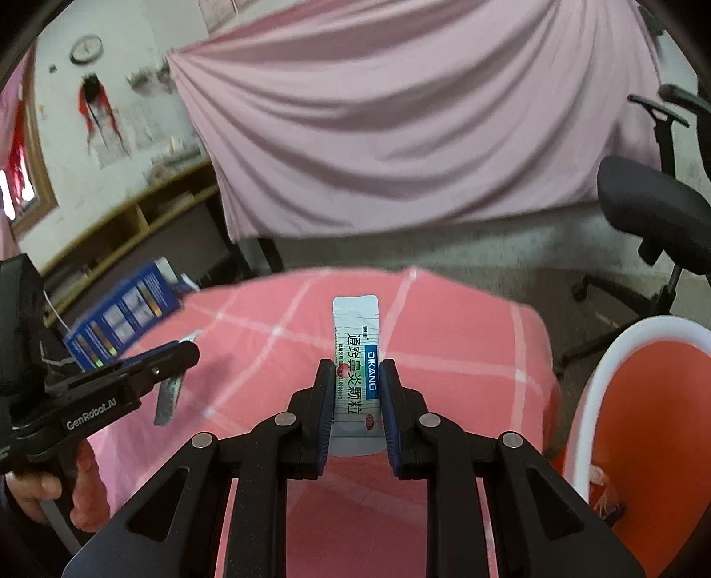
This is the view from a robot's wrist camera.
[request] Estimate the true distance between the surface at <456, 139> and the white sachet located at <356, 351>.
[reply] 82.5 cm
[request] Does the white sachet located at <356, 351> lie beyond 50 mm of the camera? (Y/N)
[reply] Y
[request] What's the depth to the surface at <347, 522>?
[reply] 9.8 cm
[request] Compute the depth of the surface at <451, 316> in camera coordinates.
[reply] 20.6 cm
